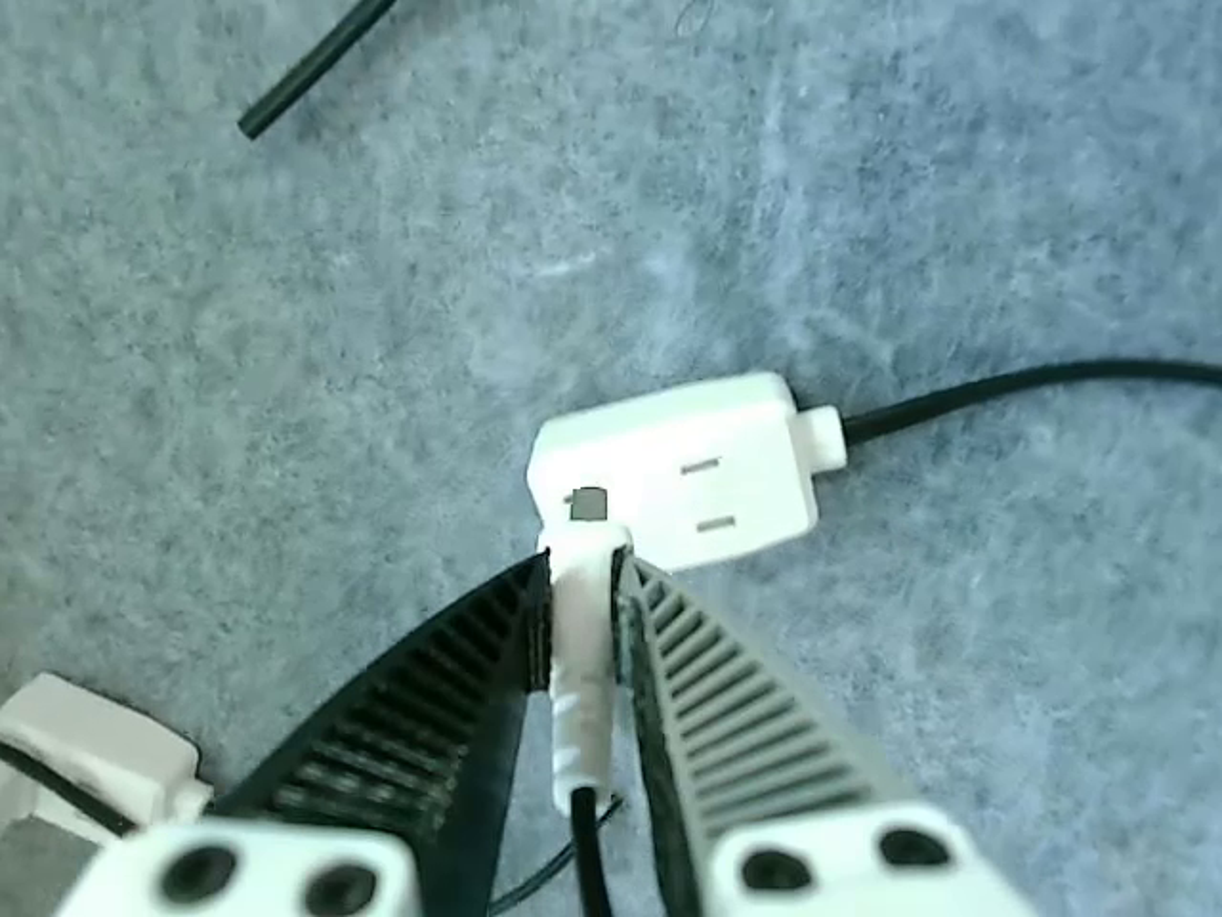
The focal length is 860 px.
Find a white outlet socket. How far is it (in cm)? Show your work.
Location: (673, 476)
Edges: (540, 513), (842, 438)
Apparent size = sqrt((842 - 540)**2 + (513 - 438)**2) = 311 px
True size ~ 5.7 cm
Distance = focal length * true size / apparent size = 860 * 5.7 / 311 = 15.8 cm
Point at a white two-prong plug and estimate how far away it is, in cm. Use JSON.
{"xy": [581, 669], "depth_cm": 13.1}
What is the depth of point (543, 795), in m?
0.215
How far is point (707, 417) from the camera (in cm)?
15.1
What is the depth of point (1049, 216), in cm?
14.8
